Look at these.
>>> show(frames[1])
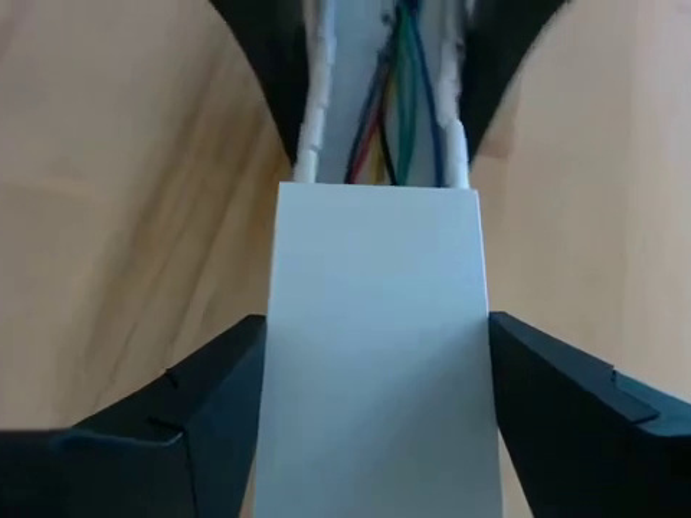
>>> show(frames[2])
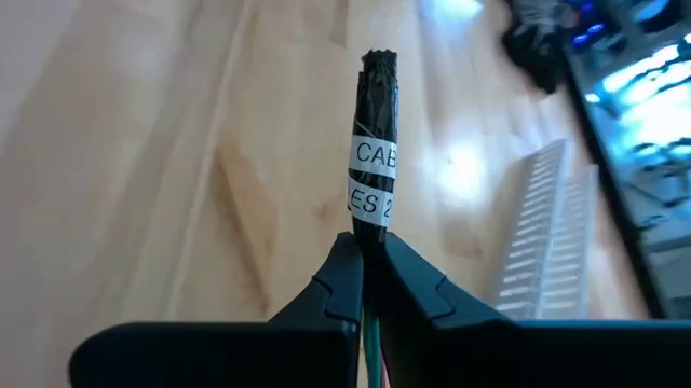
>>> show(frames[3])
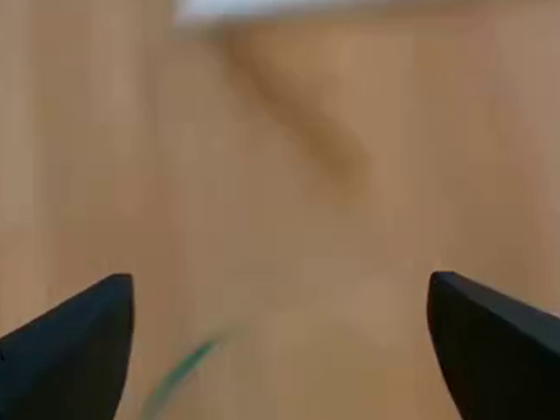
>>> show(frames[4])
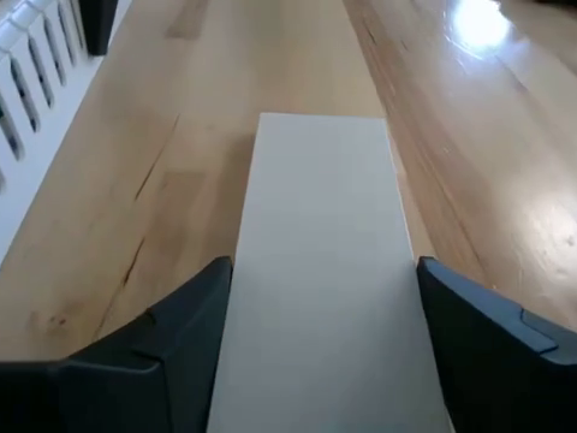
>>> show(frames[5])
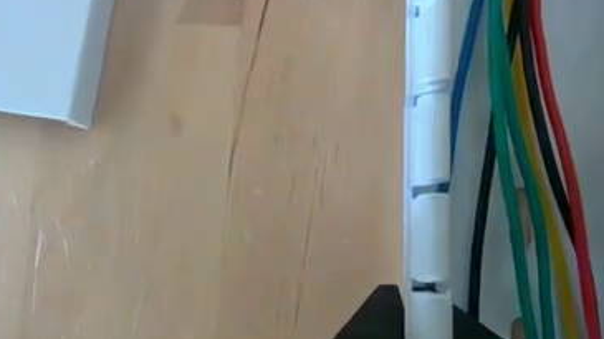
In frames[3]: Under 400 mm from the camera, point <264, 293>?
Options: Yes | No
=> Yes
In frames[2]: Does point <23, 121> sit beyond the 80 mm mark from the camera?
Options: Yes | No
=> Yes
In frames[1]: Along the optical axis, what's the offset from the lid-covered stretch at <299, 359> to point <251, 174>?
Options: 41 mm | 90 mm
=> 90 mm
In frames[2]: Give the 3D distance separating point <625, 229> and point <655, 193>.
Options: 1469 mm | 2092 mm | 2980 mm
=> 2980 mm
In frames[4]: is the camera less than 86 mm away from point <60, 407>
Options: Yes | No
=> Yes
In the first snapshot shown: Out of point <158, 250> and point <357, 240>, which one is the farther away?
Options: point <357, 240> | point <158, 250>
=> point <158, 250>
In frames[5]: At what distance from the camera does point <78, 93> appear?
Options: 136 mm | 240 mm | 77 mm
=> 136 mm
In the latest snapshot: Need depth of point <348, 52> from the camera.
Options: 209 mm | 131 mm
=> 131 mm
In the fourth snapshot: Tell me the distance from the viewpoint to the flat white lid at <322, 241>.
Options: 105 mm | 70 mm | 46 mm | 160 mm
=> 105 mm
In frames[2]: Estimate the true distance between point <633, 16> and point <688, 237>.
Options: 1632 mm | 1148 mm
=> 1632 mm
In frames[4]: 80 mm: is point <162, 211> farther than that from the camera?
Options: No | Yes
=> Yes
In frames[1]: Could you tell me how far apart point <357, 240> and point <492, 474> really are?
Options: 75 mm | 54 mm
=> 54 mm
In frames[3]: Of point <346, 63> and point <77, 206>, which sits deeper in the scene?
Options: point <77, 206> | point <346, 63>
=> point <77, 206>
